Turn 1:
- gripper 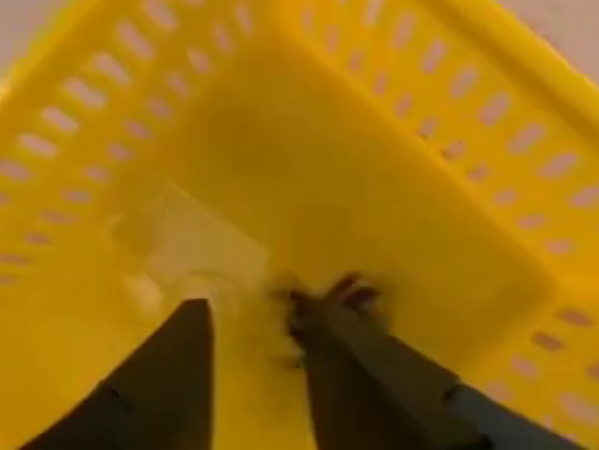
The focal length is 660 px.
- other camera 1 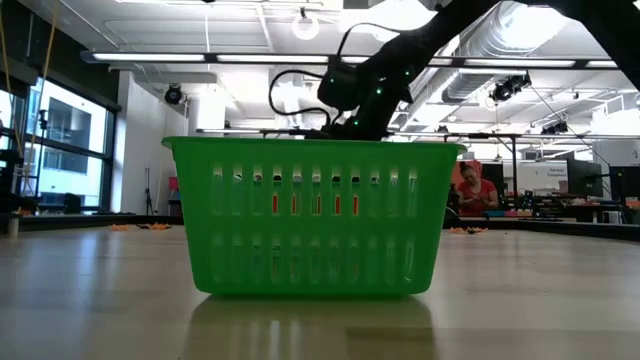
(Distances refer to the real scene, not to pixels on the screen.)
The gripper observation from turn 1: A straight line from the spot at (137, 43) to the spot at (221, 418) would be 0.087 metres long.
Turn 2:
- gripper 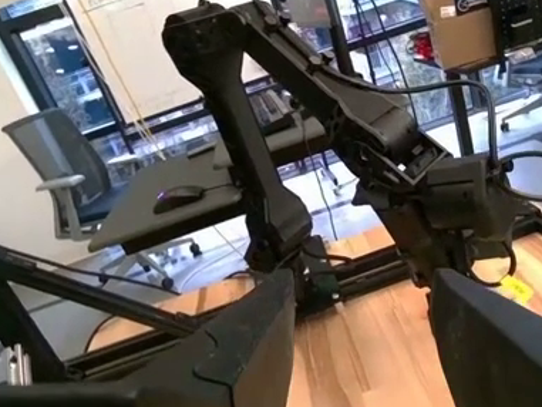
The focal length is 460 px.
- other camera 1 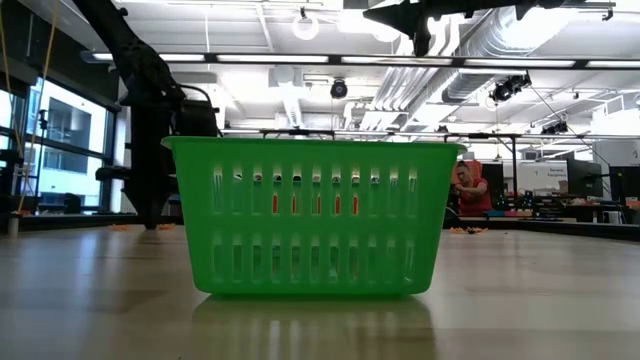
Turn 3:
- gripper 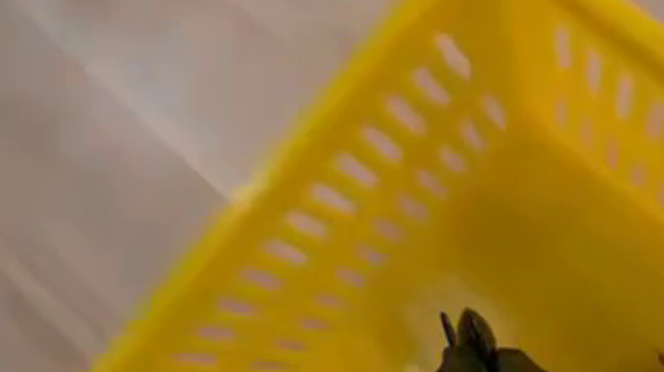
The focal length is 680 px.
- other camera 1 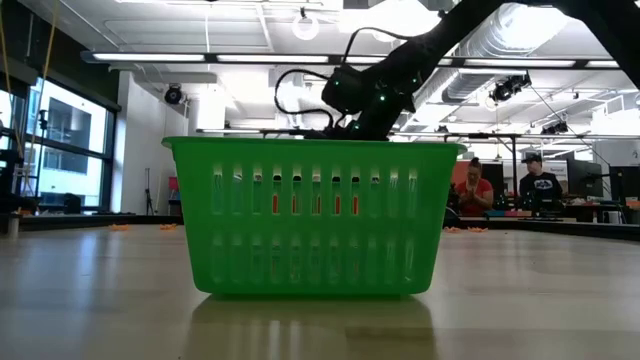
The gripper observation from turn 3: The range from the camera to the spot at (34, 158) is 0.224 metres.
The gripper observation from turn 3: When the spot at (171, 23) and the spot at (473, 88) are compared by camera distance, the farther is the spot at (171, 23).
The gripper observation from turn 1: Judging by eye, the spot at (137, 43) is 0.125 metres from the camera.
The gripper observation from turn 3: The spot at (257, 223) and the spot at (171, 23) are 0.111 metres apart.
